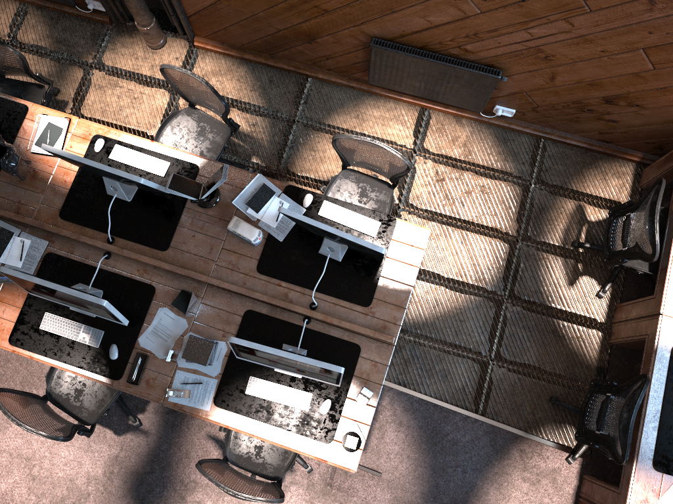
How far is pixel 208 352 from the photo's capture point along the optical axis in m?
3.89

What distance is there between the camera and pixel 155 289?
4081 mm

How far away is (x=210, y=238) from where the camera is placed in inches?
164

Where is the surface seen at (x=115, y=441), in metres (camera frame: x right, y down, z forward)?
(-1.73, 1.49, 4.57)

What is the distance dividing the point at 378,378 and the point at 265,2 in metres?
2.90

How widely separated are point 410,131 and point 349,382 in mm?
2332

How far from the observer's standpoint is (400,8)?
4016mm

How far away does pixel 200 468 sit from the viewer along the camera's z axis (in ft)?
11.6

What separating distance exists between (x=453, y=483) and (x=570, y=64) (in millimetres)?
3209

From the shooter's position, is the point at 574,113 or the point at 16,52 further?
the point at 574,113

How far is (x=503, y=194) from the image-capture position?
4.97 metres

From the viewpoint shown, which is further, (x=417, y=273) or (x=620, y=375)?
(x=620, y=375)

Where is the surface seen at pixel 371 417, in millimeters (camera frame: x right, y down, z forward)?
(234, 1101, 3883)

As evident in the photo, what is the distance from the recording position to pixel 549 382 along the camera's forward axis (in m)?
4.64

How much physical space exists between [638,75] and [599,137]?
97 centimetres

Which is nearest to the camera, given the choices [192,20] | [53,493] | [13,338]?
[13,338]

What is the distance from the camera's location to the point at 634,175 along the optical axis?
197 inches

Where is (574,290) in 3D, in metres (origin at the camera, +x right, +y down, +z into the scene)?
(1.96, 0.32, 4.79)

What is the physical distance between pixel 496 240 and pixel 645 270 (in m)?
1.13

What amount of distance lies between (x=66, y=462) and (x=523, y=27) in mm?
4626

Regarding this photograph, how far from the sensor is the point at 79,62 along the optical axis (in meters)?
5.28

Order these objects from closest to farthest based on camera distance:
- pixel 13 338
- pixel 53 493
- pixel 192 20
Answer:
pixel 13 338
pixel 53 493
pixel 192 20
